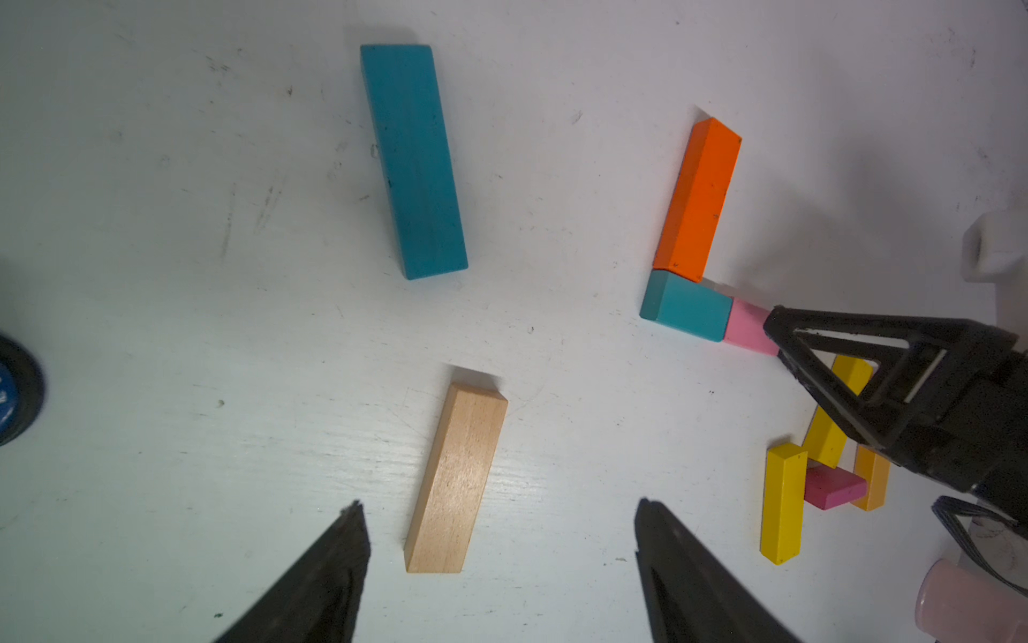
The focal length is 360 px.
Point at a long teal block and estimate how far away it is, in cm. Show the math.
Position in the image: (401, 86)
Endpoints: (382, 163), (449, 151)
Apparent size = √((449 - 382)² + (163 - 151)²) = 68 px
Physical size ≈ 2.9 cm
Distance from the camera = focal length · physical size / apparent size = 360 · 2.9 / 68 = 15.4 cm
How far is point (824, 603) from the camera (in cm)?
35.9
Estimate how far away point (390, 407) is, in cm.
17.6
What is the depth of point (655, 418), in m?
0.241
